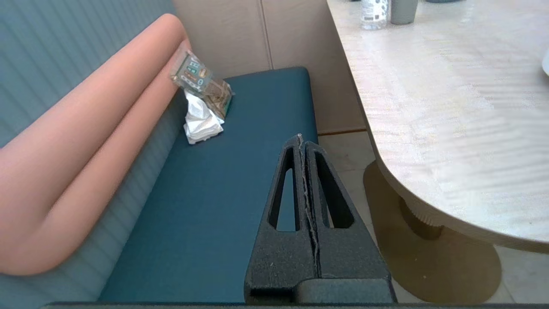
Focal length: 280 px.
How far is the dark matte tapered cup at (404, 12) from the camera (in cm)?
69.4
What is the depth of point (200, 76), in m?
1.035
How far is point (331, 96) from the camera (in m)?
1.481
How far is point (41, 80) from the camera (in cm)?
52.9
